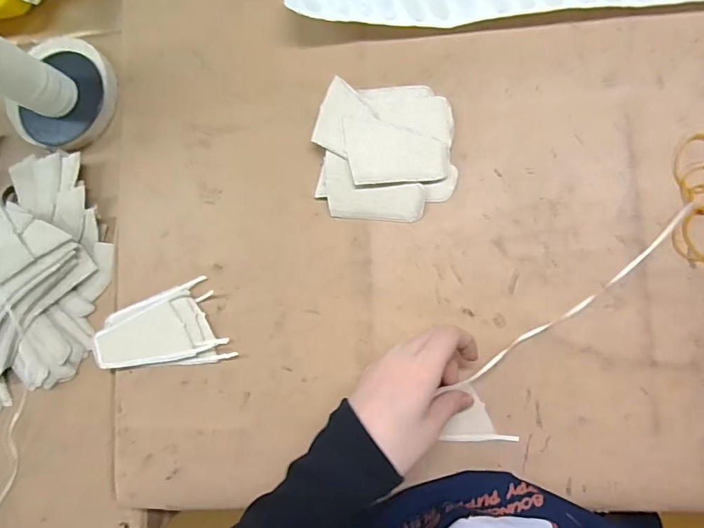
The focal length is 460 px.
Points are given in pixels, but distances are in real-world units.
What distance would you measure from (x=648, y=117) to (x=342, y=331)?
0.992ft

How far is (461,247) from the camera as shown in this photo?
37.4cm

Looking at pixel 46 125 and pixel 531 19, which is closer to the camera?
pixel 531 19

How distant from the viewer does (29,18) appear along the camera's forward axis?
0.519 meters

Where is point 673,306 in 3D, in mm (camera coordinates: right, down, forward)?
(246, 33, 334)

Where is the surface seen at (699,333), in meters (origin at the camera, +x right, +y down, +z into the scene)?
(0.264, 0.053, 0.330)

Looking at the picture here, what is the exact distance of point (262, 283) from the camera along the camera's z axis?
401mm

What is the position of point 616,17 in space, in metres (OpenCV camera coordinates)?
(0.218, -0.203, 0.363)

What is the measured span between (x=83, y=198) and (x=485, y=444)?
437mm

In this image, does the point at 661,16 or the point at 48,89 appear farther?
the point at 48,89

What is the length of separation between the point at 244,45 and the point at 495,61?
0.228m

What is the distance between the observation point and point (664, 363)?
0.331m

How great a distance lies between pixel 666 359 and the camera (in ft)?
1.087

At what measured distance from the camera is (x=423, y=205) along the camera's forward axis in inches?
15.06

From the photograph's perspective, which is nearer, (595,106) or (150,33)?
(595,106)

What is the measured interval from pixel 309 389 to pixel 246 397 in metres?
0.057

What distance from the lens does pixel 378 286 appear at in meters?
0.384

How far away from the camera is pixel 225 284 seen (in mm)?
411

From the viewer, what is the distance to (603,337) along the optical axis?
0.342 metres

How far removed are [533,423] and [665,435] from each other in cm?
9.5

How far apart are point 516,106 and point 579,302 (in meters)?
0.170
